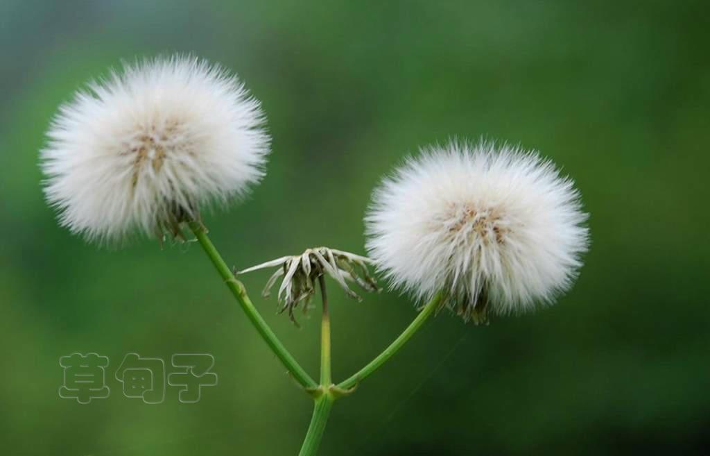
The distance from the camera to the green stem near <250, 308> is 139 millimetres.
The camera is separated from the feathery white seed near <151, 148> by 138 millimetres.
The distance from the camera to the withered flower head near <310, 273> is 147 millimetres.
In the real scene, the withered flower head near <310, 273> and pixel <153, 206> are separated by 21 millimetres, point to point.
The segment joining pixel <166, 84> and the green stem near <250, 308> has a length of 27 millimetres.
